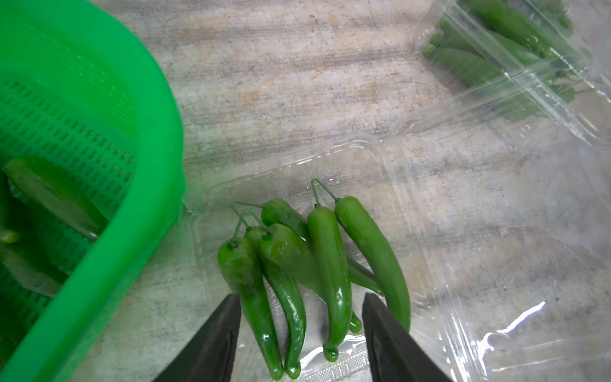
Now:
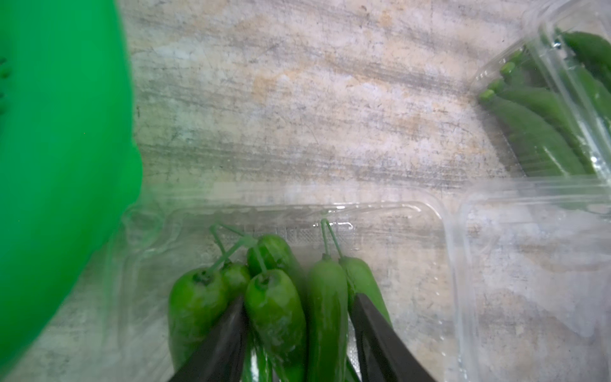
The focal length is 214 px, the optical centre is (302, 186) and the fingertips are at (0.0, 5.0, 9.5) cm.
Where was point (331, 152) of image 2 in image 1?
[310, 130]
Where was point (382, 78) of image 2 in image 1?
[338, 64]
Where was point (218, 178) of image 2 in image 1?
[232, 168]
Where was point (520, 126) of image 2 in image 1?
[456, 65]
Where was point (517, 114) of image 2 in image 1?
[450, 56]
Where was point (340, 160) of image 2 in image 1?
[318, 134]
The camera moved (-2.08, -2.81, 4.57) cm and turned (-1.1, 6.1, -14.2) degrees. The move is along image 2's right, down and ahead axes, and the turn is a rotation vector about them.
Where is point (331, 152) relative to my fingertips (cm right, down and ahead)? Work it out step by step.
Same point in image 1: (310, 130)
Lens distortion: small
Corrected for the turn = (310, 130) rotated by (1.1, -6.1, 14.2) degrees = (301, 127)
Shift in x = 301 - 331 = -30 px
Pixels from centre = 301 - 302 = -1 px
Depth = (focal length × move right - pixels from centre × move ahead) / shift = (214 × (-2.08) - (-1) × 4.57) / (-30) = (-445.12 - (-4.57)) / (-30) = -440.55 / (-30) = 14.7 cm
Right of the camera = (x - centre x) × depth / focal length = (331 - 302) × 14.7 / 214 = 2.0 cm
Down from the camera = (y - centre y) × depth / focal length = (152 - 186) × 14.7 / 214 = -2.3 cm
Offset = (right, down, depth) - fingertips = (2.0, -2.3, 14.7) - (0.0, 5.0, 9.5) = (2.0, -7.3, 5.2) cm
Would the fingertips close on that exact spot? no
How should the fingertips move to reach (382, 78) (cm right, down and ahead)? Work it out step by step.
Same point in image 1: (338, 64)
Lens distortion: small
Corrected for the turn = (338, 64) rotated by (1.1, -6.1, 14.2) degrees = (344, 71)
Shift in x = 344 - 382 = -38 px
Pixels from centre = 344 - 302 = 42 px
Depth = (focal length × move right - pixels from centre × move ahead) / shift = (214 × (-2.08) - 42 × 4.57) / (-38) = (-445.12 - 191.94) / (-38) = -637.06 / (-38) = 16.8 cm
Right of the camera ≈ 6.3 cm
Down from the camera ≈ -8.0 cm
Offset = (right, down, depth) - fingertips = (6.3, -8.0, 16.8) - (0.0, 5.0, 9.5) = (6.3, -13.0, 7.3) cm
Would the fingertips close on that exact spot? no
